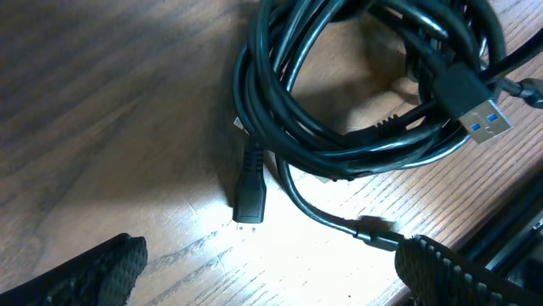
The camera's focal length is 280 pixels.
Prompt: How far off is the USB plug near (487, 119) from whoever took this picture?
Response: 100 mm

Prompt: distance from the USB plug near (487, 119) to the spot at pixel (24, 129)?
Response: 183 mm

Prompt: What's the z-distance of the spot at pixel (24, 129) from the camera?
Response: 114 mm

Prompt: which one closer to camera, the spot at pixel (293, 62) or the spot at pixel (257, 273)?
Response: the spot at pixel (293, 62)

Prompt: Depth ordering question: the spot at pixel (273, 115) in front of the spot at pixel (347, 260) relative to the camera? Yes or no?
Response: yes

